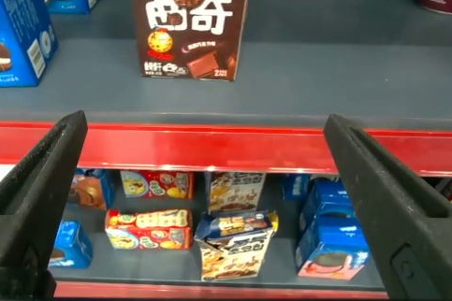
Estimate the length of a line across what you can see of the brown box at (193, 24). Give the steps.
Real size ≈ 8.8 cm
Opposite edges: (136, 24), (242, 24)
Size in the image = 242 − 136 = 106 px
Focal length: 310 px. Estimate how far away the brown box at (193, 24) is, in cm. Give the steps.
Depth = focal length × real size / size in the image = 310 × 8.8 / 106 = 25.7 cm
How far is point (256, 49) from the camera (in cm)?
32.2
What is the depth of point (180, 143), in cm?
25.4
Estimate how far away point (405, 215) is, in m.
0.080
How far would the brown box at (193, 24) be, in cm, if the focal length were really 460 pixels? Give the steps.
Depth = focal length × real size / size in the image = 460 × 8.8 / 106 = 38.2 cm
